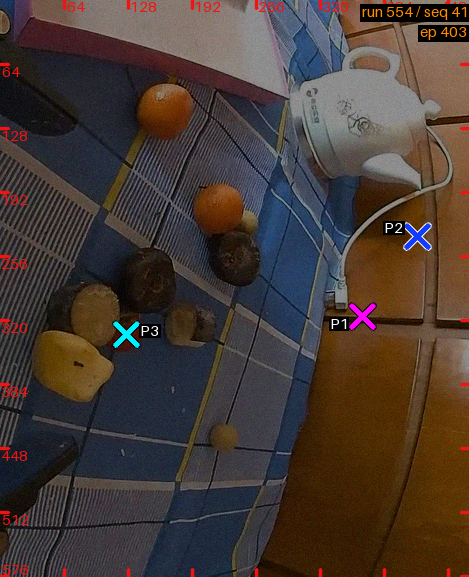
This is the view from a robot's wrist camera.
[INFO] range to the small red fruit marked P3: 206 mm.
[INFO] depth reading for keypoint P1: 504 mm.
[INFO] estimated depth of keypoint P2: 495 mm.
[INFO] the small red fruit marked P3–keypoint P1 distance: 391 mm.
